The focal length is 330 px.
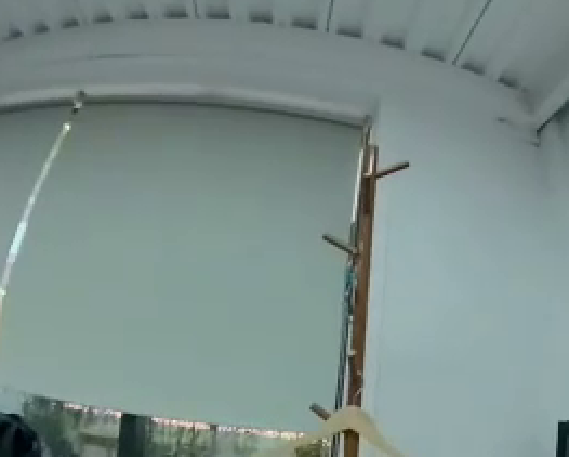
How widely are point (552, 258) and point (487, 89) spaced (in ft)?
3.44

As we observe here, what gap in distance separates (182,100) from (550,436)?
258.1 centimetres

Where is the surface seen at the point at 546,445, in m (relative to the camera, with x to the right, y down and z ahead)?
(1.120, 0.896, 0.898)

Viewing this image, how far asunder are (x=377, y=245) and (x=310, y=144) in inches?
29.48

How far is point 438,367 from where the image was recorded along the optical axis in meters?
1.09

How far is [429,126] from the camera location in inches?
64.43

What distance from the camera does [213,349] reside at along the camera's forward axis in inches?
53.49

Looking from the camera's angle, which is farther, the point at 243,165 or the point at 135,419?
the point at 243,165

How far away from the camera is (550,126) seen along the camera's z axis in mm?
1561

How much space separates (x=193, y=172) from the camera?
1.75 metres

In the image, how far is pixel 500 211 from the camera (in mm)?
1417

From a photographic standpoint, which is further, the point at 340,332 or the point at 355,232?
the point at 355,232

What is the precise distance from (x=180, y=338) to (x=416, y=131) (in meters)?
1.50

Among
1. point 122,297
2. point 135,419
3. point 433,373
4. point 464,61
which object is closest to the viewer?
point 433,373

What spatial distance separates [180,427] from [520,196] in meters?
2.04

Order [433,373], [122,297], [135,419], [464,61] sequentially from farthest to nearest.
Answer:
[464,61], [122,297], [135,419], [433,373]

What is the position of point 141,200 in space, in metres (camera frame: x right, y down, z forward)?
(-0.708, -0.158, 1.690)

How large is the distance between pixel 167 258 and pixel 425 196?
121.3cm

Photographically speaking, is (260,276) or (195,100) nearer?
(260,276)

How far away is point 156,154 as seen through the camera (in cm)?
180.8

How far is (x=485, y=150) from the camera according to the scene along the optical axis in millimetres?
1586

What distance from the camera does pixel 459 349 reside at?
1.12 m

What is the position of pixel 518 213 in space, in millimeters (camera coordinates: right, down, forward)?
(1152, -142, 1414)
